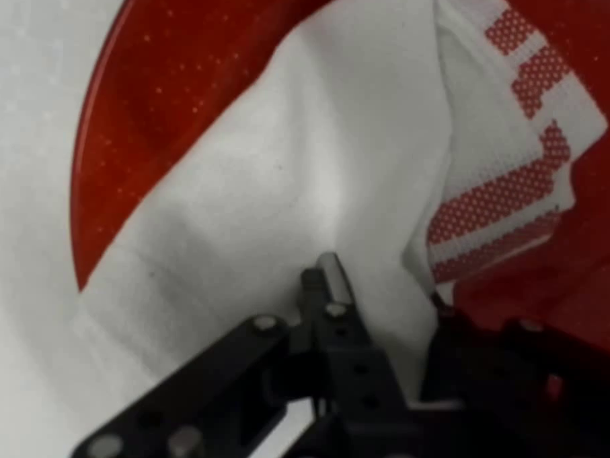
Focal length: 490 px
The distance of the white cloth at column 268, row 188 from point column 581, row 293 is about 12.8 cm.
From the viewpoint of this photo, the plate at column 159, row 79 is 14.4 cm away.
From point column 181, row 388 to the plate at column 159, row 79 it is 9.2 cm.
Seen from the camera, point column 364, row 368 lies at a depth of 9.9 cm.
From where the picture was taken, the white cloth at column 268, row 188 is about 14.9 cm away.
The camera is separated from point column 181, row 388 by 9.5 cm.
